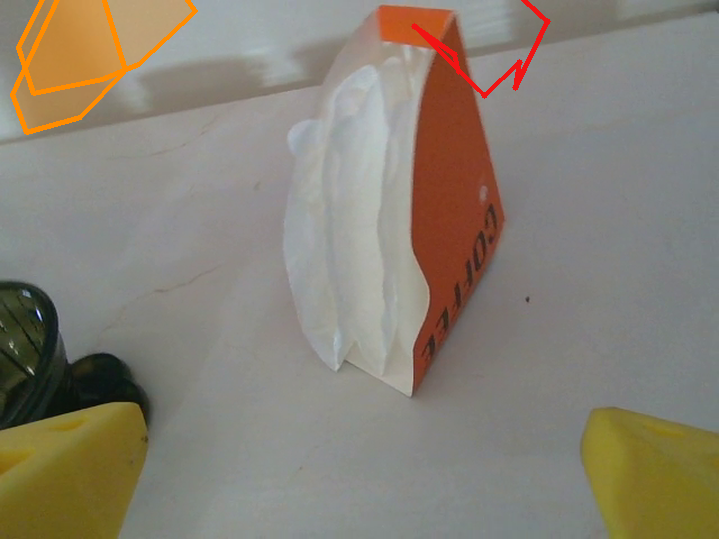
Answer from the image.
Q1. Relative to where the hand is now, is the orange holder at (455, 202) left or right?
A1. right

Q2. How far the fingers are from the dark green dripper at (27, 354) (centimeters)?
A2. 20.1

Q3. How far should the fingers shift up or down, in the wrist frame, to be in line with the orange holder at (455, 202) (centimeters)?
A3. 0.9 up

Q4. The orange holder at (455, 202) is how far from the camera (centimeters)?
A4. 20.1

